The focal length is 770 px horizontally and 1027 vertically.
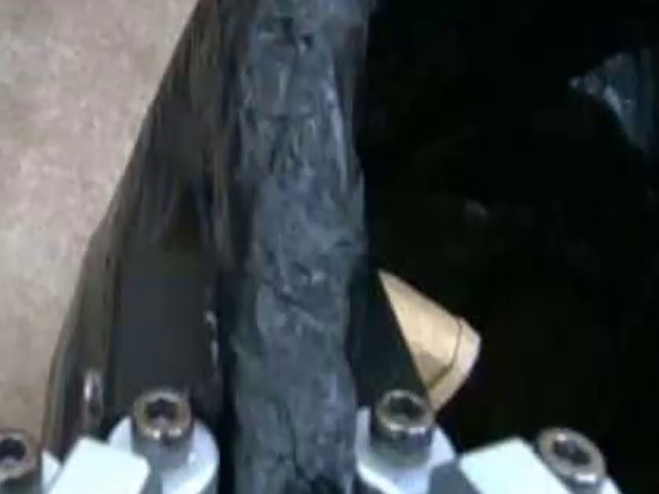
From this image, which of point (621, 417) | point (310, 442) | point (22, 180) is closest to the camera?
point (310, 442)

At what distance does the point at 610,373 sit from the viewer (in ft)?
0.838

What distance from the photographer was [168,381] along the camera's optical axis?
3.49 inches

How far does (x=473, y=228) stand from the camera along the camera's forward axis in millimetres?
238

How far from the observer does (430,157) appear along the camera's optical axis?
223 millimetres

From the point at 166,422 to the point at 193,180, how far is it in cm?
3.5

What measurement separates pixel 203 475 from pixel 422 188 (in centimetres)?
15.6

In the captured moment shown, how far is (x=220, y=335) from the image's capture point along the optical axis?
0.091 metres

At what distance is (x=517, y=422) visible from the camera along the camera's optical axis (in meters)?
0.265

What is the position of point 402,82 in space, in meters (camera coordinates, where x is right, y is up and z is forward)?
(0.017, 0.030, 0.199)

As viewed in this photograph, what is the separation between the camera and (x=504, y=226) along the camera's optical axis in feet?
0.781

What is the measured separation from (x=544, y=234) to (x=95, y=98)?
493 millimetres

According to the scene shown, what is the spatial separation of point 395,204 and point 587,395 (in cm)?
7.8

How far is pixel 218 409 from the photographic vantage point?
0.087 meters

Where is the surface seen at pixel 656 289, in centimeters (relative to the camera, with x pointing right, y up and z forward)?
(9.0, -0.9, 24.2)

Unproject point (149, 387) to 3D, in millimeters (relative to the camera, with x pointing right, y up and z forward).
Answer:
(-21, -12, 88)

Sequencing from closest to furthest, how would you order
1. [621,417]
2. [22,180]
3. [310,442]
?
[310,442], [621,417], [22,180]

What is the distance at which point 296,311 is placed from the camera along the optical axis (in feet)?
0.293

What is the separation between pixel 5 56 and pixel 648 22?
53.4 cm

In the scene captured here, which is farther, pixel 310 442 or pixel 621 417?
pixel 621 417

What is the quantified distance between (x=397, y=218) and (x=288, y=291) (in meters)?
0.146
